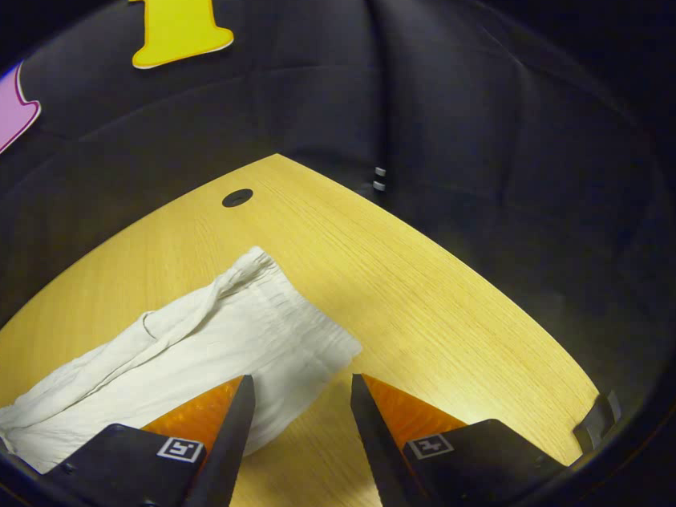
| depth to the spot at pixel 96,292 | 29 centimeters |
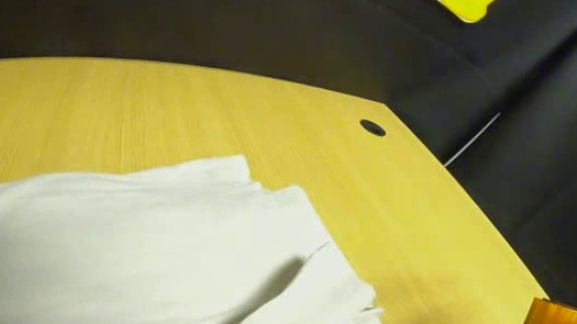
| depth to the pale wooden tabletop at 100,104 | 40 centimeters |
